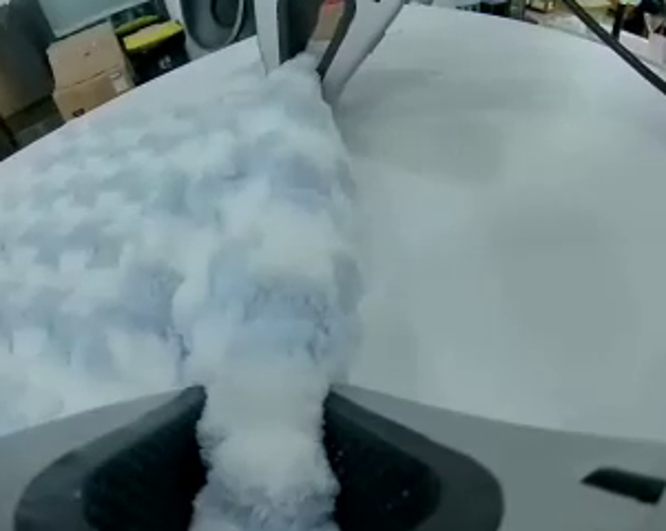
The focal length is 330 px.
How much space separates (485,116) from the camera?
256 millimetres

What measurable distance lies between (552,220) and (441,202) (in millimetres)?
65

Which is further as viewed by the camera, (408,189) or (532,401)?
(408,189)

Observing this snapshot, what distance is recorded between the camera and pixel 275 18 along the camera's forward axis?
188 millimetres

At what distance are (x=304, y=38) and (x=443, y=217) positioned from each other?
0.171 m

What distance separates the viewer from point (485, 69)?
0.314 metres

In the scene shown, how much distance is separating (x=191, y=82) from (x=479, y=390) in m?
0.420

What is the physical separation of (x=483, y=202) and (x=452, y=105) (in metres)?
0.123

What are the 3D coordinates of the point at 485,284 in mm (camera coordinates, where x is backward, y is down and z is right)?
(-159, 10, 72)

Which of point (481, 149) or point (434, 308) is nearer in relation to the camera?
point (434, 308)

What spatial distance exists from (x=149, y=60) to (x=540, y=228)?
96.83 inches

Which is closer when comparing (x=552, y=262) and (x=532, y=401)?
(x=532, y=401)

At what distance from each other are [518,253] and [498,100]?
0.579 ft

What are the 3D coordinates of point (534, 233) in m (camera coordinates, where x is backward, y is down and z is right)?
(-0.178, -0.015, 0.110)

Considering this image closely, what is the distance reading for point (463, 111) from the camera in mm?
260

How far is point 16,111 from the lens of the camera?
172.8 cm

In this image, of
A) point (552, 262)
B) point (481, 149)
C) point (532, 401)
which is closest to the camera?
point (532, 401)

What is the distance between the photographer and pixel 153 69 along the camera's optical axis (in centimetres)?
180.9

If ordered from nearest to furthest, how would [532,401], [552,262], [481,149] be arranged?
[532,401]
[552,262]
[481,149]

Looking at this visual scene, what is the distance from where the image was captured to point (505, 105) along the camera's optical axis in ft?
0.874

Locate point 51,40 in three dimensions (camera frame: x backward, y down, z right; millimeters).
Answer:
(-1601, -1716, -2066)

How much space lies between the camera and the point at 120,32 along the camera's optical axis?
1909mm

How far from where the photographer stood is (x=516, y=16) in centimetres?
343.1
